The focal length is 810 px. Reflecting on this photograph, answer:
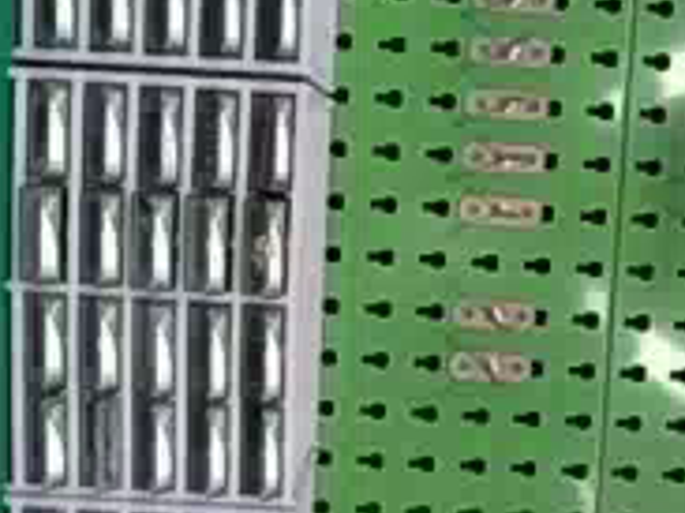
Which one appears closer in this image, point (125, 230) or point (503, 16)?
point (125, 230)

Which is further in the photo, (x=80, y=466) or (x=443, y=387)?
(x=443, y=387)

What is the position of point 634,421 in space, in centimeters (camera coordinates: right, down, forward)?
(28.9, 16.4, 77.4)

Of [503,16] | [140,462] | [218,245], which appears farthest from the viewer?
[503,16]

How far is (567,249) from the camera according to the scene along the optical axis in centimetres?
75.2

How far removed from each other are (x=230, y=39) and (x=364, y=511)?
0.468 m

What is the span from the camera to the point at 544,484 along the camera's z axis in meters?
0.776

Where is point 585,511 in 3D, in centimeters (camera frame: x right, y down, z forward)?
(23.9, 25.0, 77.3)

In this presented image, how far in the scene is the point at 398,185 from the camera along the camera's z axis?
766 mm

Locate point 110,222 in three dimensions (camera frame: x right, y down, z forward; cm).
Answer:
(-17.1, -2.6, 63.3)

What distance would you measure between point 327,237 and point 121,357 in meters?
0.223

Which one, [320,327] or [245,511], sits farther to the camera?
[320,327]

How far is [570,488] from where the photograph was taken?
0.773 meters

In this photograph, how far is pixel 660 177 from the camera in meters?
0.736

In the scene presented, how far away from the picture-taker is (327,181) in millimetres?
761

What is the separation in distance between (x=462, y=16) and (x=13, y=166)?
403 mm

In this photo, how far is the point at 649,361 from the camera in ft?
2.469

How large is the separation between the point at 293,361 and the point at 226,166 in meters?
0.161

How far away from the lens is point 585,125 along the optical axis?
739 mm

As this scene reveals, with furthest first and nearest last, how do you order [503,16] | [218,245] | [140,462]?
[503,16] → [140,462] → [218,245]

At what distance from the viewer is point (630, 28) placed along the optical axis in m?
0.726

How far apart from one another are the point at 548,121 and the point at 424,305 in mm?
210

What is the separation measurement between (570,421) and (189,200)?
0.420 m
